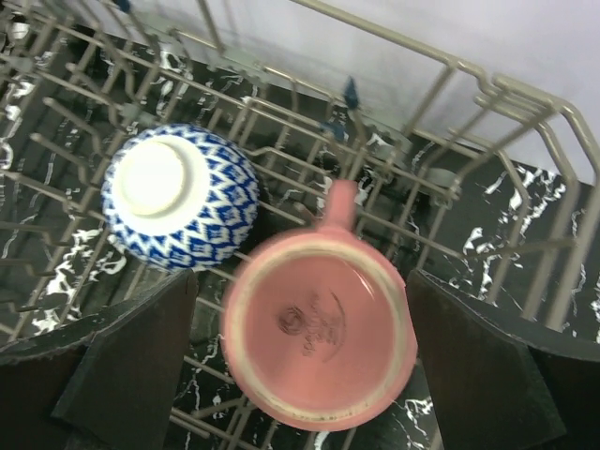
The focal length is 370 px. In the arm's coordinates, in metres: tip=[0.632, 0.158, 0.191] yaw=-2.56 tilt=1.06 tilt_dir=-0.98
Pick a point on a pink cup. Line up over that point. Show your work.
Pink cup: pixel (319, 343)
Spot straight below the gripper: (300, 279)
Offset right in the image ≈ 0.008 m
Offset up in the image ≈ -0.028 m
Image right, in the arm's axes = (cos(yaw), sin(yaw)) = (cos(-2.56), sin(-2.56)) = (-0.836, -0.549)
Image up, in the arm's axes = (-sin(yaw), cos(yaw)) = (0.549, -0.836)
Move = offset right · image right + offset up · image up = 0.008 · (-0.836, -0.549) + (-0.028) · (0.549, -0.836) = (-0.022, 0.019) m
Target = tip + move = (0.632, 0.158) + (-0.022, 0.019) = (0.610, 0.177) m
Length of the move = √((-0.022)² + 0.019²) = 0.029 m
Lined up before the move (within 0.02 m)? 0.029 ≥ 0.02, so no
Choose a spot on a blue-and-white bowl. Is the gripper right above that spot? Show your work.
Blue-and-white bowl: pixel (178, 197)
Spot straight below the gripper: (300, 279)
Offset right in the image ≈ -0.079 m
Offset up in the image ≈ 0.057 m
Image right, in the arm's axes = (cos(yaw), sin(yaw)) = (cos(-2.56), sin(-2.56)) = (-0.836, -0.549)
Image up, in the arm's axes = (-sin(yaw), cos(yaw)) = (0.549, -0.836)
Move = offset right · image right + offset up · image up = -0.079 · (-0.836, -0.549) + 0.057 · (0.549, -0.836) = (0.097, -0.004) m
Target = tip + move = (0.632, 0.158) + (0.097, -0.004) = (0.729, 0.154) m
Length of the move = √(0.097² + (-0.004)²) = 0.097 m
Lined up (within 0.02 m)? 0.097 ≥ 0.02, so no
